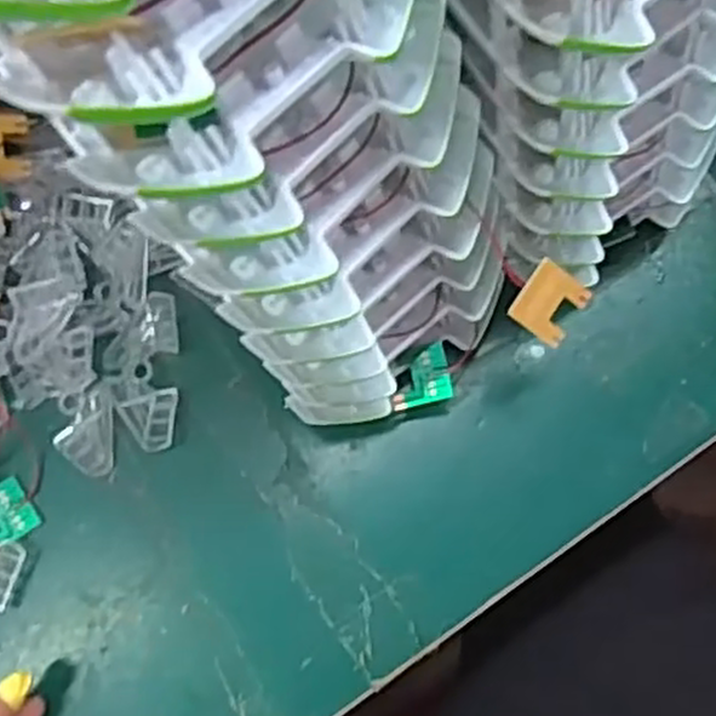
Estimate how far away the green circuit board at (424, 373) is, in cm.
37.1
